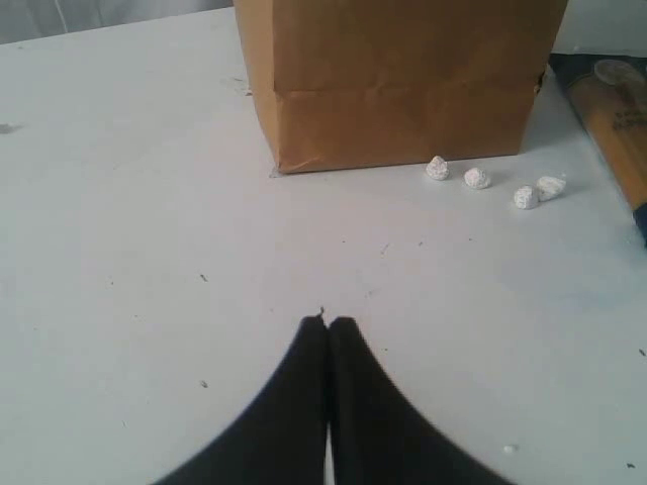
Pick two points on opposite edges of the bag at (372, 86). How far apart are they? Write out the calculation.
True size ≈ 23.2 cm
Edge pixels: (251, 86), (536, 86)
Size in the image = 536 − 251 = 285 px
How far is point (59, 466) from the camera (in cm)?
23.3
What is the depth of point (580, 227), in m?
0.369
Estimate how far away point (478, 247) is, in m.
0.351
